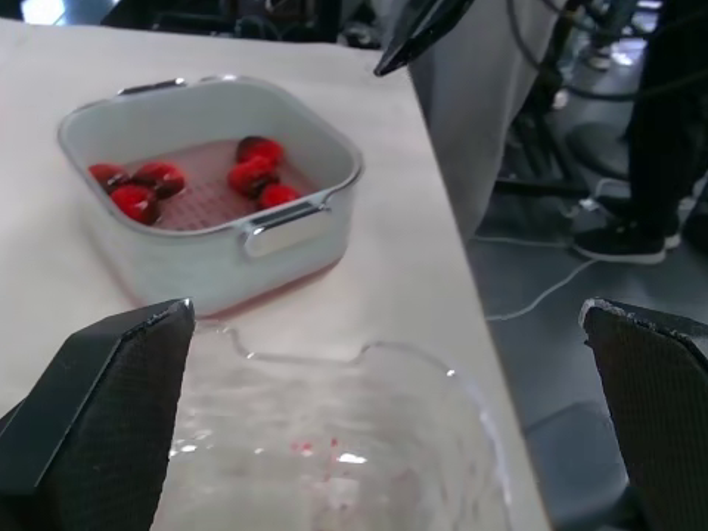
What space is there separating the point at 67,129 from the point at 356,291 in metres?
0.200

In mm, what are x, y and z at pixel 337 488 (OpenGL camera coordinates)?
(-8, -108, -276)

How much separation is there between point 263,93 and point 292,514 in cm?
29.2

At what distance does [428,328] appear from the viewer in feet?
1.193

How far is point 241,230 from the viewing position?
0.297m

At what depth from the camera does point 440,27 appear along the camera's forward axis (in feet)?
0.924

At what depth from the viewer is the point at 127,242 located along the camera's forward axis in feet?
0.979

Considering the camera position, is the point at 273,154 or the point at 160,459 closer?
the point at 160,459

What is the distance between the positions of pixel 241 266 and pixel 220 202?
89 mm

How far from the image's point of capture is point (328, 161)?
1.315 ft

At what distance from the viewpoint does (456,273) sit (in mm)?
410

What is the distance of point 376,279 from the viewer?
1.292ft

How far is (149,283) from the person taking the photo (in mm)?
315

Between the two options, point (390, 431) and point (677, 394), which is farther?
point (390, 431)

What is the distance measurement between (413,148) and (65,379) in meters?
0.499

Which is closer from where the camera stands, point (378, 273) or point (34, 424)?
point (34, 424)

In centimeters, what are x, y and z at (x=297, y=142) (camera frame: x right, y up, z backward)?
(-4.1, 8.9, -42.2)
